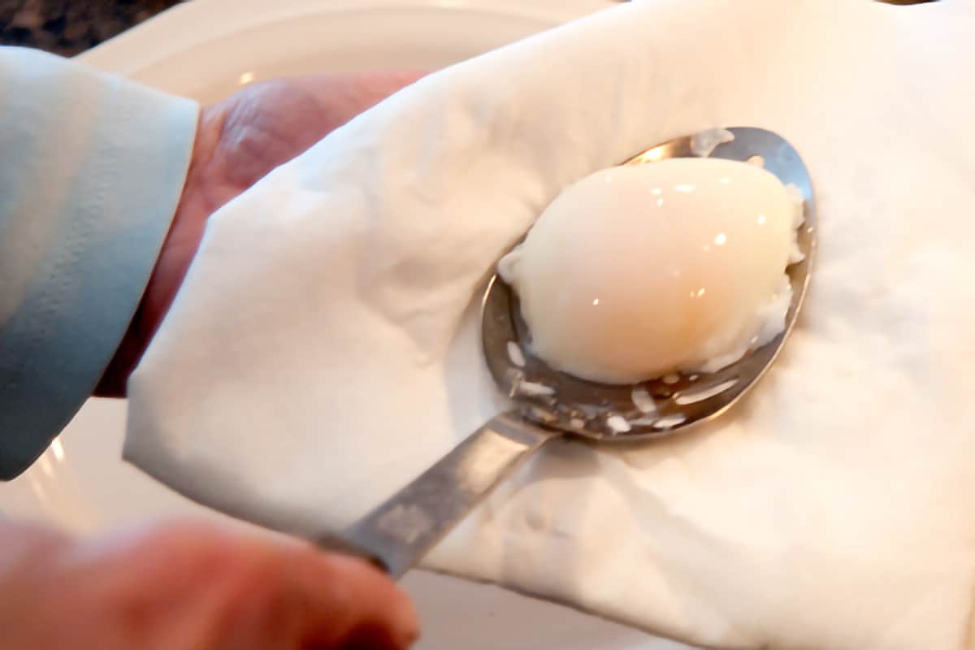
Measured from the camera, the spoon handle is 228 mm away.
